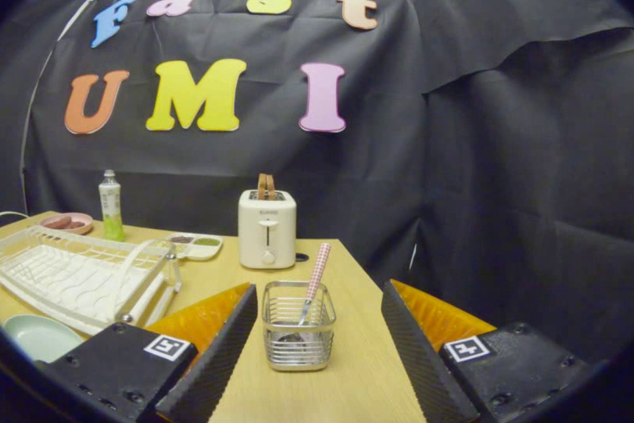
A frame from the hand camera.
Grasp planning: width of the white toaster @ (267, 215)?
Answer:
0.120 metres, roughly.
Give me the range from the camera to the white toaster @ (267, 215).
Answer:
Approximately 0.503 metres.
